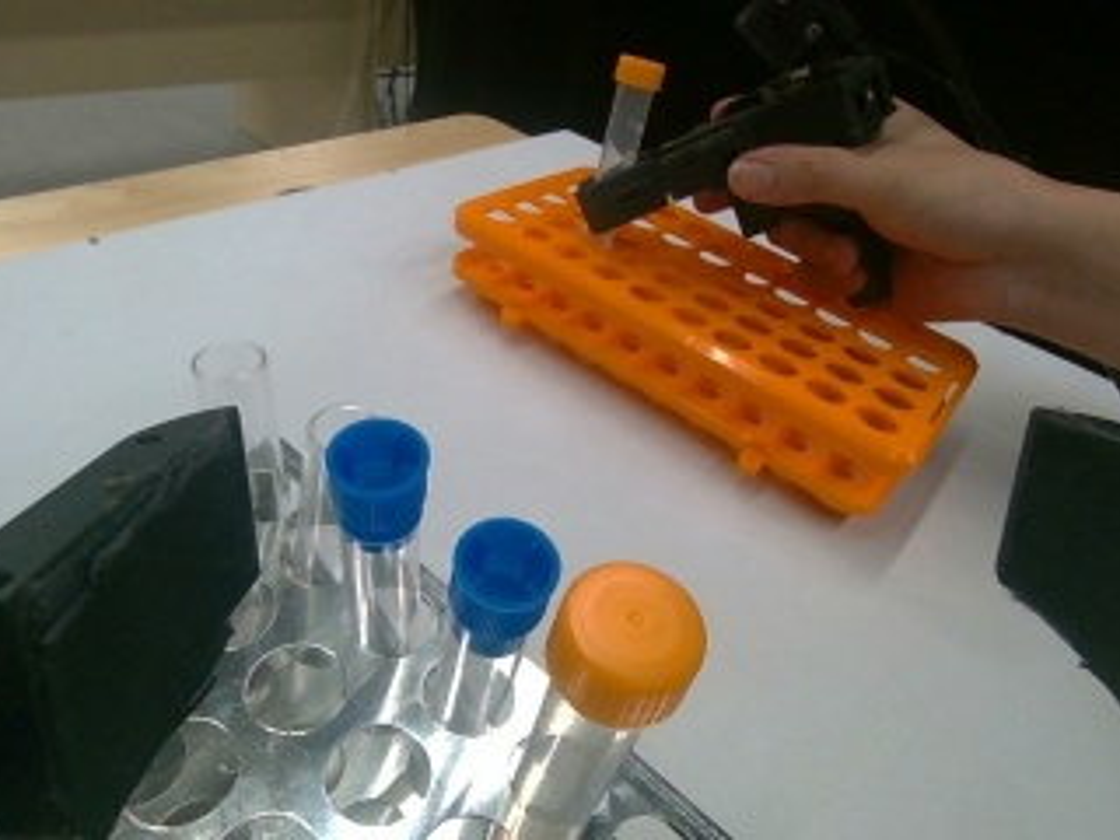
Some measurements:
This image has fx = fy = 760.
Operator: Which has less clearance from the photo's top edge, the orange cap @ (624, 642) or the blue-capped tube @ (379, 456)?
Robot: The blue-capped tube
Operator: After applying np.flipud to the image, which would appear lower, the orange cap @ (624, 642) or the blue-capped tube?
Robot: The blue-capped tube
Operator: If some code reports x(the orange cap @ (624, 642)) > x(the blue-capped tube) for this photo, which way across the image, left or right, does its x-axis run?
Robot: Right
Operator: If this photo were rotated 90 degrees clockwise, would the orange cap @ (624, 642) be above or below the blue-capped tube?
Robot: Below
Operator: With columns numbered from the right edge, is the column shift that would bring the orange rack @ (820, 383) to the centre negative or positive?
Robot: Positive
